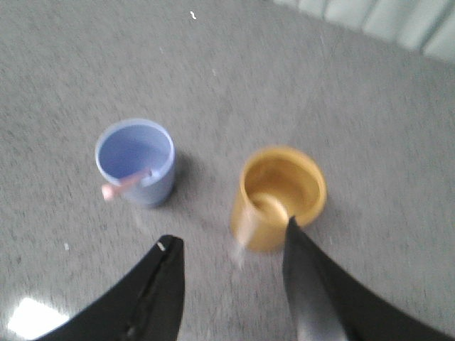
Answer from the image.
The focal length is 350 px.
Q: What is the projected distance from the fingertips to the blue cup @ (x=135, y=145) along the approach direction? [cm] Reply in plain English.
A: In the gripper's forward direction, the gap from the tips to the blue cup @ (x=135, y=145) measures 28.9cm.
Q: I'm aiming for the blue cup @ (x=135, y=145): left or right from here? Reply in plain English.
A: To center on the blue cup @ (x=135, y=145), the arm must translate left.
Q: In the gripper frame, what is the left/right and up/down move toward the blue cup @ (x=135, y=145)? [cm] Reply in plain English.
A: The sideways and vertical offset from the gripper's axis to the blue cup @ (x=135, y=145) is 10.9cm left and 5.3cm down.
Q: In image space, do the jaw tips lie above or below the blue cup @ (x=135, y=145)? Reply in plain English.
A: The jaw tips appear below the blue cup @ (x=135, y=145) in the image.
